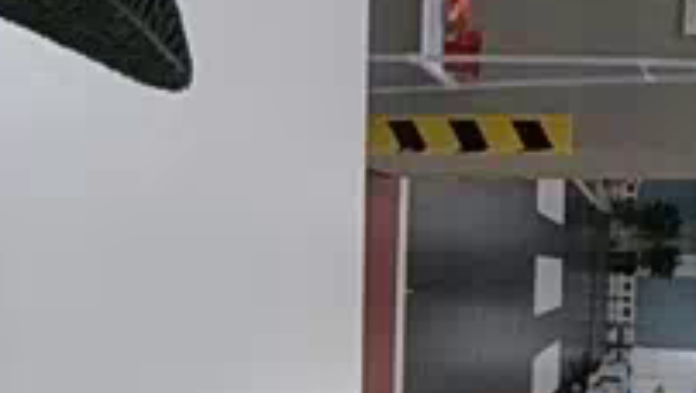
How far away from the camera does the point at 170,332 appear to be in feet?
1.277

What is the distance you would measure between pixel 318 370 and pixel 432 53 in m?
1.429

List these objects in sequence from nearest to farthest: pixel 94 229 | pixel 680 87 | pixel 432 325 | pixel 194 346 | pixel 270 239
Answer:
pixel 94 229 < pixel 194 346 < pixel 270 239 < pixel 680 87 < pixel 432 325

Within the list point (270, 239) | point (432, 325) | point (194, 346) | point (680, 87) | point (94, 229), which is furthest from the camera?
point (432, 325)

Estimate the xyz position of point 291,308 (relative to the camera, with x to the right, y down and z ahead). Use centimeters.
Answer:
(-3.6, 7.5, 50.4)

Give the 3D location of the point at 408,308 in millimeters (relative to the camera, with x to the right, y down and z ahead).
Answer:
(268, 490, 3255)

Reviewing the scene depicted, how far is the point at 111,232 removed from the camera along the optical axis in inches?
13.93

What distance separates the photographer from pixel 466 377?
4195 mm

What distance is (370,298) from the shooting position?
2853 millimetres

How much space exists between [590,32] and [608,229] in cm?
1027.7

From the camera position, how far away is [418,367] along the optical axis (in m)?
3.386

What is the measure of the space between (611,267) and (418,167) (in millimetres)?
9991

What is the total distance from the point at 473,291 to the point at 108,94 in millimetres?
4147

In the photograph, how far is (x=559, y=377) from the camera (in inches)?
312.69

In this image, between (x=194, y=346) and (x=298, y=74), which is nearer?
(x=194, y=346)

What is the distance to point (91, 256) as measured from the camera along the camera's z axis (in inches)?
13.45

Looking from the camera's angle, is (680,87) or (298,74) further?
(680,87)

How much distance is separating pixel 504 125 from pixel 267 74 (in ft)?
5.731

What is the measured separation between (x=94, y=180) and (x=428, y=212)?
323.7cm

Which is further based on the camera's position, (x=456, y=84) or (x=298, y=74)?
(x=456, y=84)

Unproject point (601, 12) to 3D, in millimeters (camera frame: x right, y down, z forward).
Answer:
(715, -523, 2077)

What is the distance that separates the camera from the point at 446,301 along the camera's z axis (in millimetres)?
3793

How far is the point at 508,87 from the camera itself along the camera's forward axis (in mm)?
2146
